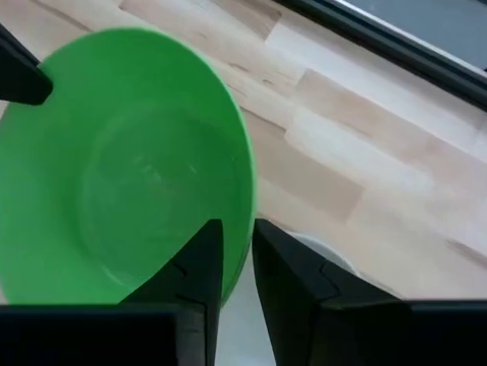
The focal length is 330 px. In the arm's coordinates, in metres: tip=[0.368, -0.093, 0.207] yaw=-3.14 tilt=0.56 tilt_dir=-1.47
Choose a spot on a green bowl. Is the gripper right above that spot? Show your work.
Green bowl: pixel (120, 164)
Spot straight below the gripper: (236, 245)
Offset right in the image: about -0.059 m
Offset up in the image: about 0.037 m
Image right, in the arm's axes = (cos(yaw), sin(yaw)) = (cos(-3.14), sin(-3.14)) = (-1.000, -0.002)
Image up, in the arm's axes = (-sin(yaw), cos(yaw)) = (0.002, -1.000)
Move = offset right * image right + offset up * image up = -0.059 * (-1.000, -0.002) + 0.037 * (0.002, -1.000) = (0.059, -0.037) m
Goal = tip + move = (0.368, -0.093) + (0.059, -0.037) = (0.427, -0.130) m
Distance to move = sqrt(0.059^2 + (-0.037)^2) = 0.070 m
Lined up (within 0.02 m)? 0.070 >= 0.02, so no
